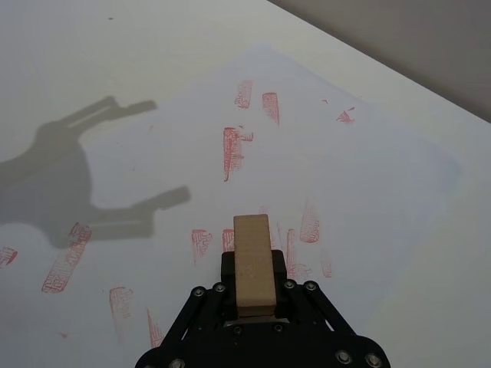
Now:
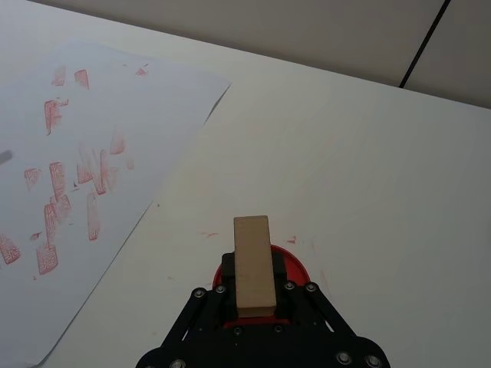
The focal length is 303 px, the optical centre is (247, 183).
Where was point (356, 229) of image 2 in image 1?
out of view
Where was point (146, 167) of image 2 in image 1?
[344, 277]
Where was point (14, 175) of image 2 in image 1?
[179, 233]
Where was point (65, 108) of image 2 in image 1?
[248, 146]
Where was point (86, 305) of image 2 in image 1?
out of view
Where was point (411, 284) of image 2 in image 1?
out of view
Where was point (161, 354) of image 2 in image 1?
on the gripper
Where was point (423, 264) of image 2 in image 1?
out of view
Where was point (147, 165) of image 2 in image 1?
[346, 275]
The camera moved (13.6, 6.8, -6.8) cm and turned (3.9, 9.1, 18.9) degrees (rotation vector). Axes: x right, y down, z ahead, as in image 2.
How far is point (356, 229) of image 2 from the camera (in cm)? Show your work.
In image 1: out of view, so can't triangulate
Depth by eye ≈ 23.9 cm
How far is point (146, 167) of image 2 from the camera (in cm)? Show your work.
In image 1: (344, 277)
Lens distortion: small
With the camera's turn undone = (344, 277) rotated by (-3.9, -9.1, -18.9) degrees = (323, 267)
Parallax in x = 323 - 146 = 177 px
Pixels from centre = 323 - 247 = 76 px
Depth = (focal length * move right - pixels from centre * move ahead) / parallax = (303 * 13.6 - 76 * (-6.8)) / 177 = (4120.8 - (-516.8)) / 177 = 4637.6 / 177 = 26.2 cm
